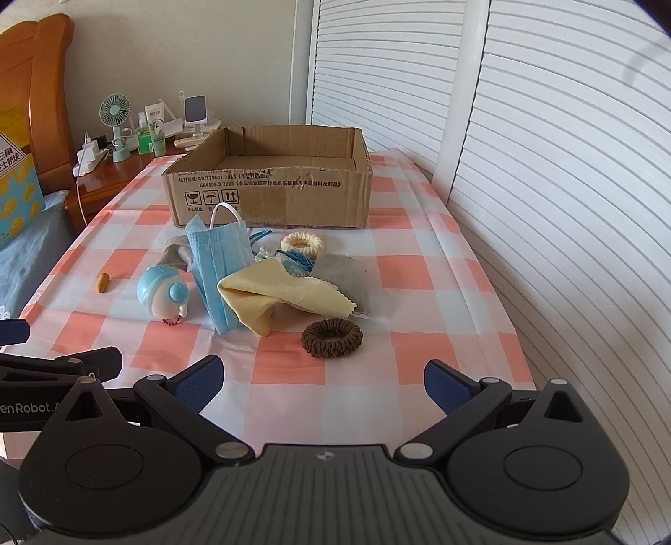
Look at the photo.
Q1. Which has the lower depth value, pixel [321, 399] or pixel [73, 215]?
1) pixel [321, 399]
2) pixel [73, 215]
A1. 1

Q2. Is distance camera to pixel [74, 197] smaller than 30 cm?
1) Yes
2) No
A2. 2

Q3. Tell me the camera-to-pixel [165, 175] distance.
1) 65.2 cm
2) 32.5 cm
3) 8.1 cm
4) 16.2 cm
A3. 2

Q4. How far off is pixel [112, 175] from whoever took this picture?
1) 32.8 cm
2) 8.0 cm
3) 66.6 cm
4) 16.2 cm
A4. 3

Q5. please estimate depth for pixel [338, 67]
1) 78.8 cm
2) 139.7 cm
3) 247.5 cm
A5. 1

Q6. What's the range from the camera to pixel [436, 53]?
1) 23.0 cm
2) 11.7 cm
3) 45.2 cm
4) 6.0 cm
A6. 3

